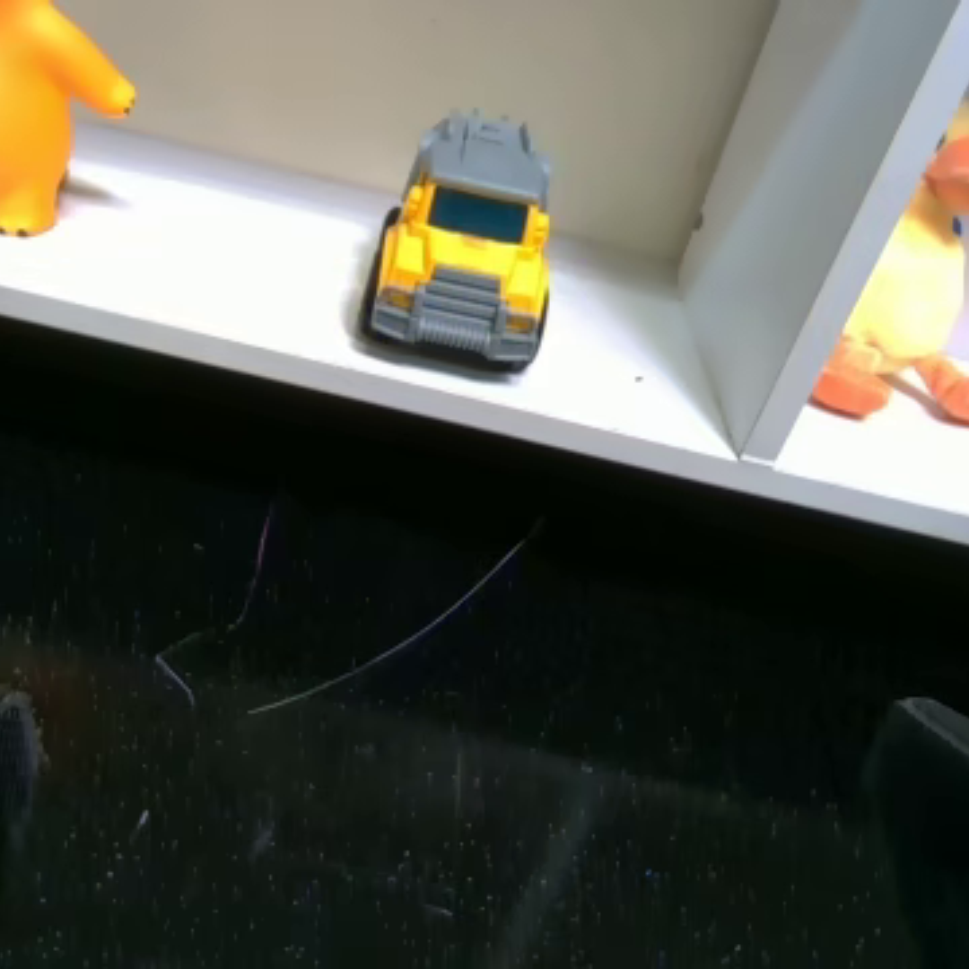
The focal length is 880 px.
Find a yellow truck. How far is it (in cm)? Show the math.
Location: (464, 240)
Edges: (385, 217), (547, 256)
Size in the image = sqrt((547 - 385)^2 + (256 - 217)^2) = 167 px
Actual size ≈ 5.8 cm
Distance from the camera = focal length * actual size / size in the image = 880 * 5.8 / 167 = 30.6 cm
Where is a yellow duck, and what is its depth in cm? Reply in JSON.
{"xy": [932, 257], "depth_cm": 34.4}
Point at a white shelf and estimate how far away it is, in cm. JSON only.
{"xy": [232, 340], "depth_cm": 29.8}
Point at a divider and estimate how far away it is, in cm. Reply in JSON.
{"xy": [824, 187], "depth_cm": 28.5}
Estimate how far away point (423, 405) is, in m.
0.30
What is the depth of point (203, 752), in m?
0.27
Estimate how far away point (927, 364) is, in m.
0.37
